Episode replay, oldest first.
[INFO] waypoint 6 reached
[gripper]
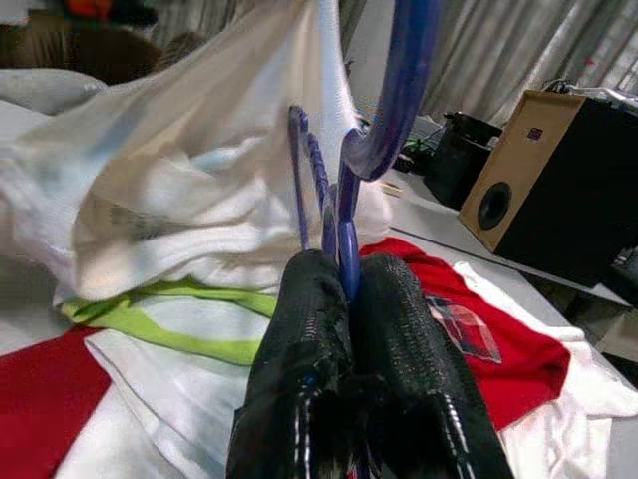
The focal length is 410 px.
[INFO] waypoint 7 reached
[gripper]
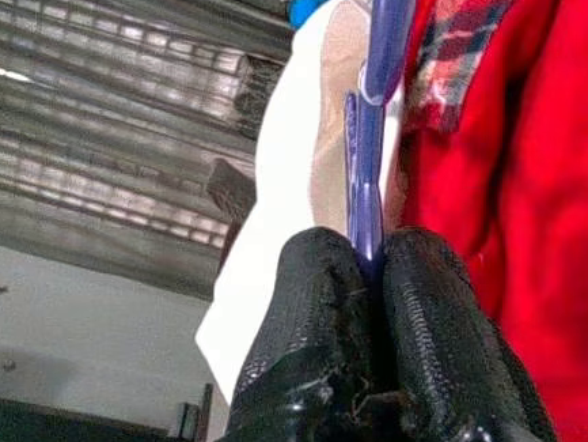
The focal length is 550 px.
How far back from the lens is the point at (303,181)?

24.8 centimeters

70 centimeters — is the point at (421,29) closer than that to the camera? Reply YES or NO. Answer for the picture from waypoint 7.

YES

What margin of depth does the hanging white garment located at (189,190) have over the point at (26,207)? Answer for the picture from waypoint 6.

4.4 centimeters

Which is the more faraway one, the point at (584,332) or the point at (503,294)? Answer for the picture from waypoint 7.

The point at (503,294)

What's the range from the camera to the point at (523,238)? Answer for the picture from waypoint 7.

18.4 centimeters

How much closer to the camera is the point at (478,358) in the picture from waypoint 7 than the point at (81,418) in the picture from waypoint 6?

14.0 centimeters

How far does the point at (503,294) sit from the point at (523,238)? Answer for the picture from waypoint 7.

2.2 centimeters

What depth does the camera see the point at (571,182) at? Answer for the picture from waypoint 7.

17.1 centimeters

